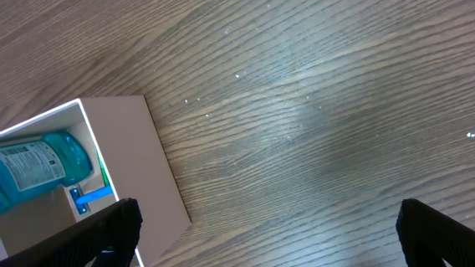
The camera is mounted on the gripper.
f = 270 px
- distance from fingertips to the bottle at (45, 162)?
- 36.6 centimeters.
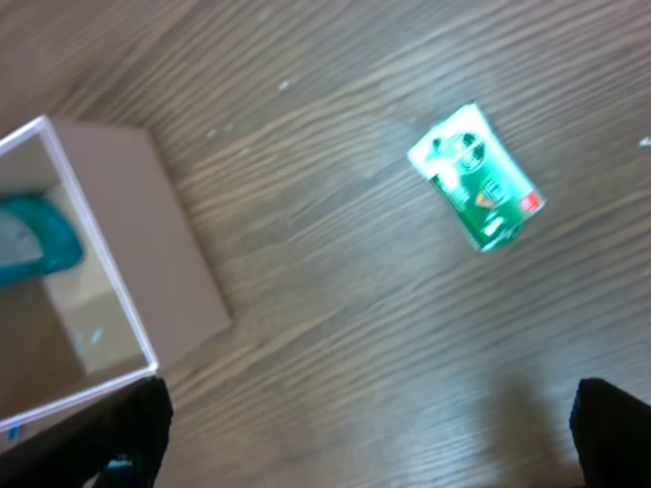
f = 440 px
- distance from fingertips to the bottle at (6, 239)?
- 40.0 centimeters.
